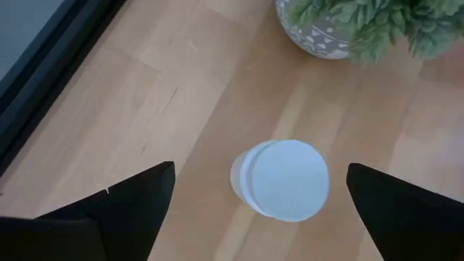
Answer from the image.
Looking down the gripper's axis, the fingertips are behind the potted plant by 34 millimetres.
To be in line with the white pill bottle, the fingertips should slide 13 millimetres to the right.
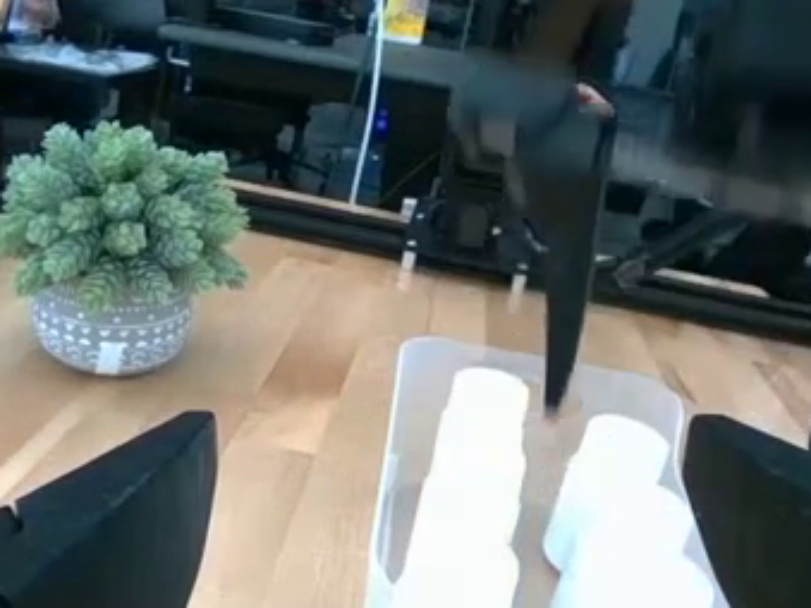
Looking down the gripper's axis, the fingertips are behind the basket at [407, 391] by 266 millimetres.
